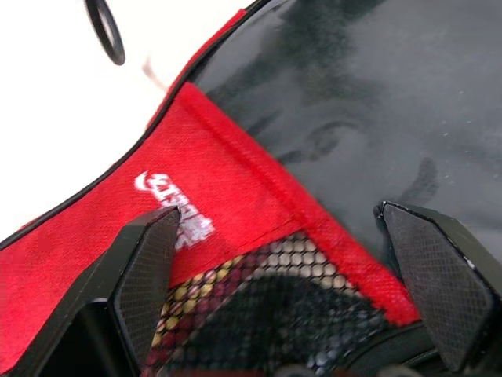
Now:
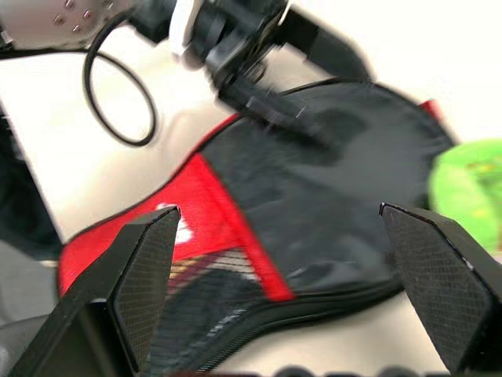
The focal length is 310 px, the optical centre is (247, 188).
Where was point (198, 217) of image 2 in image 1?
[216, 192]
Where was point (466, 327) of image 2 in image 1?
on the gripper
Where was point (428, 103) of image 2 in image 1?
out of view
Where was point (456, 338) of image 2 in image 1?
on the gripper
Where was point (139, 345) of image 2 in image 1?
on the gripper
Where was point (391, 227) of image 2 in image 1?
on the gripper
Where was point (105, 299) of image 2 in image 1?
on the gripper
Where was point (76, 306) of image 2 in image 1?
on the gripper
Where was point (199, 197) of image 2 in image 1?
[209, 156]
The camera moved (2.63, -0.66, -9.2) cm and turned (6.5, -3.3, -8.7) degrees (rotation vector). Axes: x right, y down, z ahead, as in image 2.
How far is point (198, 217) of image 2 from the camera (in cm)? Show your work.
In image 1: (216, 192)
Lens distortion: small
With the camera's turn undone = (216, 192) rotated by (-6.5, 3.3, 8.7) degrees = (231, 224)
Shift in x = 231 - 198 = 33 px
Pixels from centre = 231 - 247 = -16 px
Depth = (focal length * move right - pixels from centre * move ahead) / shift = (310 * 2.63 - (-16) * (-9.2)) / 33 = (815.3 - 147.2) / 33 = 668.1 / 33 = 20.2 cm
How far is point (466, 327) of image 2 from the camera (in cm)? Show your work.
In image 1: it moves with the camera, so can't triangulate
Depth: about 6.4 cm
